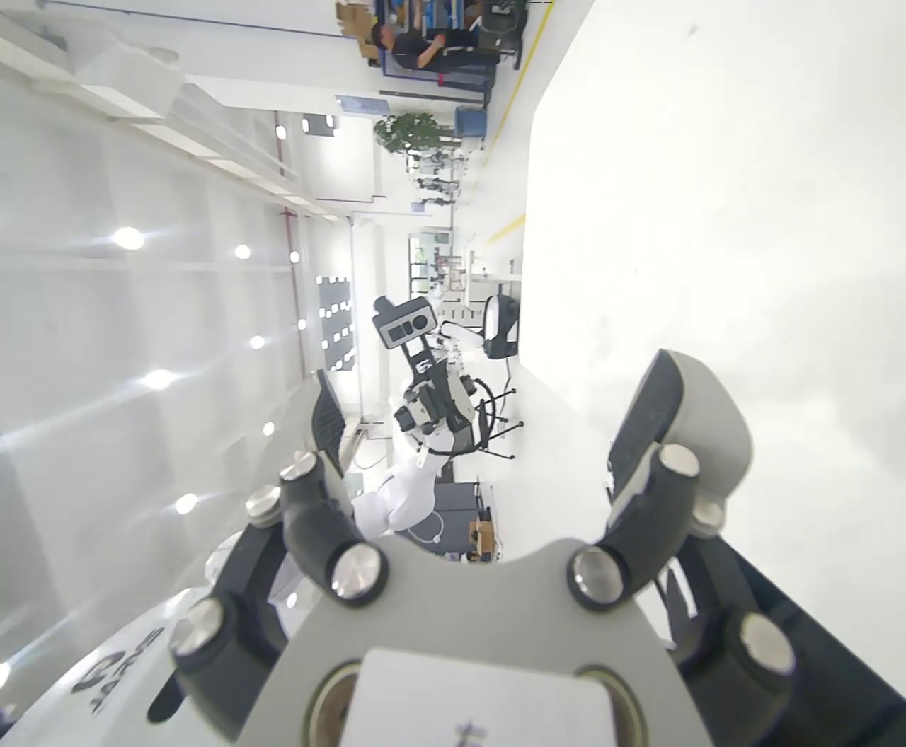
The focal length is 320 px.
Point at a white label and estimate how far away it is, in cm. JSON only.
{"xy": [410, 699], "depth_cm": 4.6}
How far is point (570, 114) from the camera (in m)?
0.54
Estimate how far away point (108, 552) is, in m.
3.17
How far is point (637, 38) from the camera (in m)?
0.35
